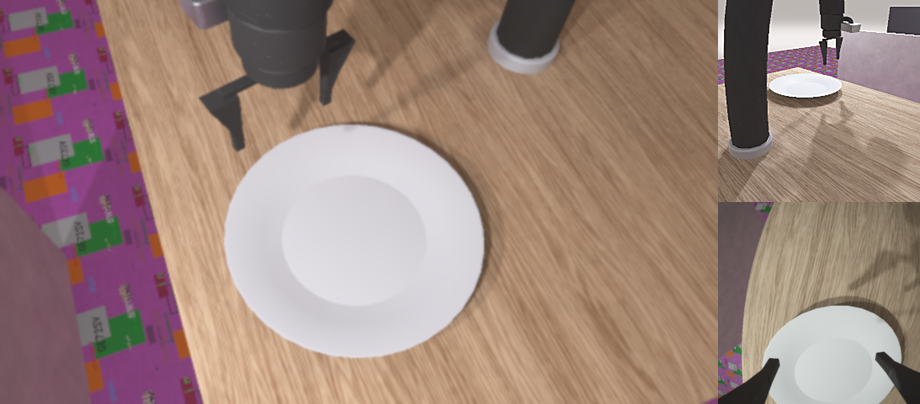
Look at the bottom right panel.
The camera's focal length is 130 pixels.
<question>Less than 10 centimetres between the lens and the plate at (831, 363)? Return a boolean.</question>
<answer>false</answer>
<question>Is the surface at (782, 204) more than 45 centimetres from where the picture was taken? Return a boolean.</question>
<answer>false</answer>
<question>I want to know how far the surface at (868, 370) is from the camera. (Unit: centimetres) Round it. Spell it out.</question>
<answer>twenty-one centimetres</answer>
<question>distance camera the surface at (907, 290)
(Unit: centimetres) Round it. Spell it out.</question>
<answer>twenty-one centimetres</answer>
<question>From this vantage point, how far off is the surface at (872, 369)? (Unit: centimetres) Round it. Spell it out.</question>
<answer>twenty-one centimetres</answer>
<question>Which one is less deep in the scene, the surface at (798, 292) or the surface at (735, 204)?</question>
<answer>the surface at (798, 292)</answer>
<question>Tell me the distance between the plate at (831, 363) and the surface at (868, 370). (Unit: centimetres) Round it. Spell it out.</question>
<answer>eight centimetres</answer>
